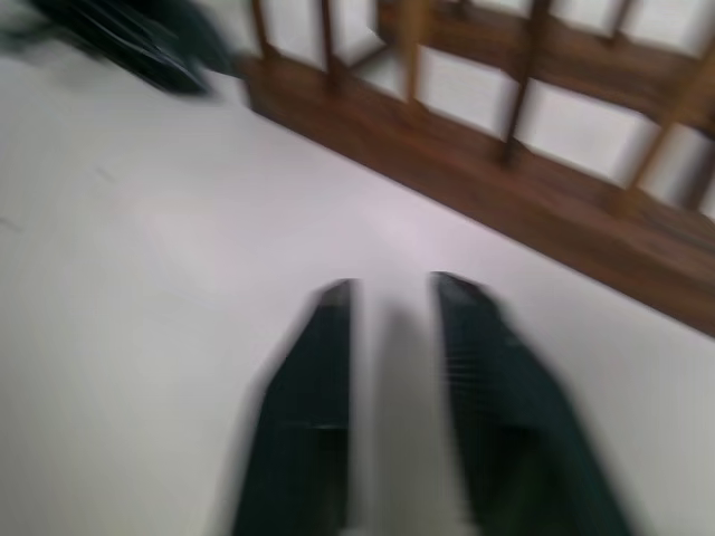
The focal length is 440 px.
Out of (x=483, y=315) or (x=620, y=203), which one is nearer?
(x=483, y=315)

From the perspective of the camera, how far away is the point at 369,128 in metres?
0.159

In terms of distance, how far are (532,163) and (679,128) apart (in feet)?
0.146

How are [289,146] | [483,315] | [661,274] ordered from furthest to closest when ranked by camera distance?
[289,146]
[661,274]
[483,315]

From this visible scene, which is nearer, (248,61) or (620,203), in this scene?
(620,203)

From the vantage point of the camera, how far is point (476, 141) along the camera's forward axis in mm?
149

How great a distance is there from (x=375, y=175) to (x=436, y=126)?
0.094 ft

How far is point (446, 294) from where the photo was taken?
8.9cm

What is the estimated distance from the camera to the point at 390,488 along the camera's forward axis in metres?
0.076

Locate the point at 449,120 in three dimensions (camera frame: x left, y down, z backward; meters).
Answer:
(-0.034, -0.053, -0.157)

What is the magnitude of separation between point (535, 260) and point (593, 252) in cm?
1.7

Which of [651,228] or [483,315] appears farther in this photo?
[651,228]

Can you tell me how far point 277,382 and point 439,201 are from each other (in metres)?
0.105

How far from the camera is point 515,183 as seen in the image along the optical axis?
13.6 cm

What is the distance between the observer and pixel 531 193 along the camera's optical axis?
13.3 centimetres

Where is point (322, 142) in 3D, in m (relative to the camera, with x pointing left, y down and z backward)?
(0.013, -0.051, -0.180)

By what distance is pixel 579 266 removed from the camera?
0.442ft

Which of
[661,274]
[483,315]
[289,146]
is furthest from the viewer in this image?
[289,146]

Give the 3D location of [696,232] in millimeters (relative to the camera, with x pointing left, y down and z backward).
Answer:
(-95, -10, -121)

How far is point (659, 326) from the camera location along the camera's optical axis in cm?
12.4

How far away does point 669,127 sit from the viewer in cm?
10.0

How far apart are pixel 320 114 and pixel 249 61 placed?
0.143 feet

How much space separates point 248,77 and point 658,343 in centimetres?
17.5
